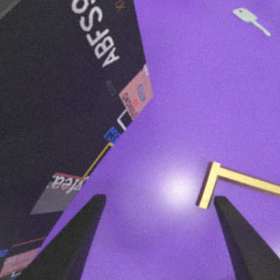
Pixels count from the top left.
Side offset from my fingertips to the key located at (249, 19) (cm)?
right by 8.3 centimeters

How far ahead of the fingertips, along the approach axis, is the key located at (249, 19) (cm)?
~8.6 centimeters

